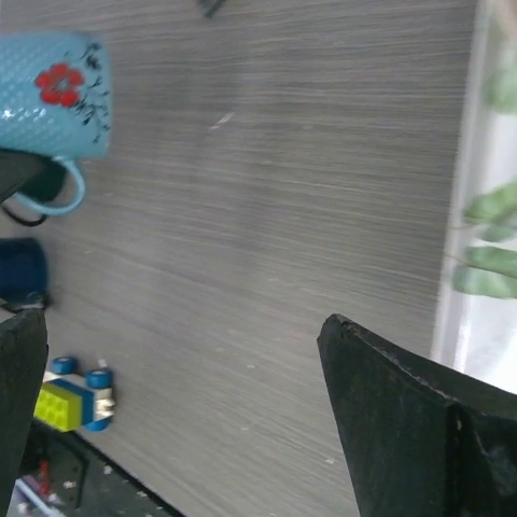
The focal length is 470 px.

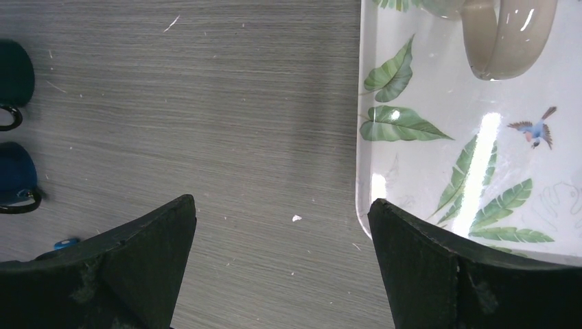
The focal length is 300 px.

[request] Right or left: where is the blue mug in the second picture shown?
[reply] Left.
